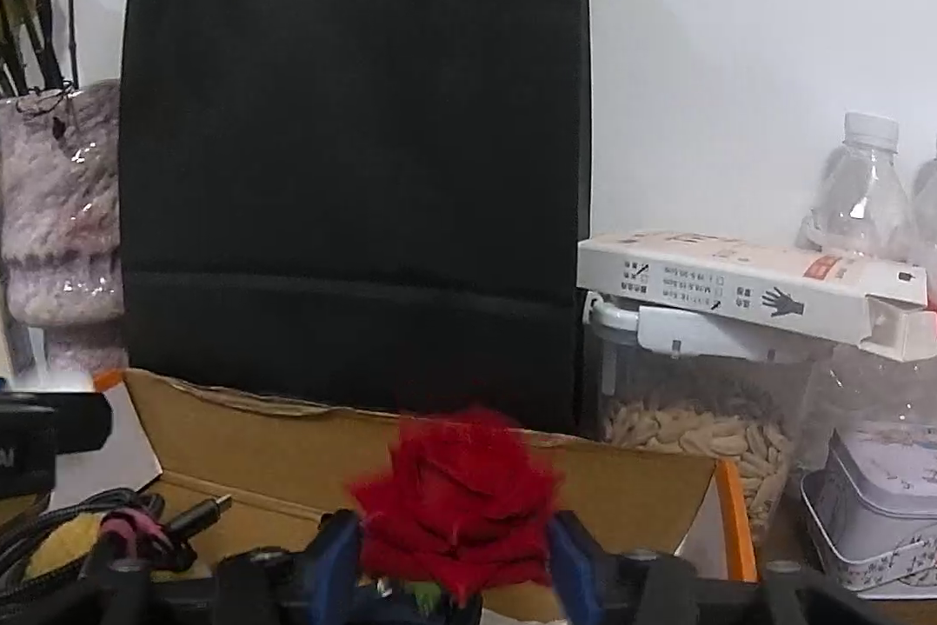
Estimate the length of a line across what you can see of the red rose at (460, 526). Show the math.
True span: about 4.0 cm
Endpoints: (443, 418), (472, 595)
Span in pixels = sqrt((472 - 443)^2 + (595 - 418)^2) = 179 px
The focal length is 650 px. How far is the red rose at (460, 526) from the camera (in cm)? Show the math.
Depth = focal length * true span / span in pixels = 650 * 4.0 / 179 = 14.5 cm
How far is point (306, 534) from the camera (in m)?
0.320
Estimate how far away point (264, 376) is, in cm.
32.5
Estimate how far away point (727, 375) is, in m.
0.275
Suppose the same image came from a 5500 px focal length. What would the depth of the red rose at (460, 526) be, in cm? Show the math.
Depth = focal length * true span / span in pixels = 5500 * 4.0 / 179 = 122.9 cm
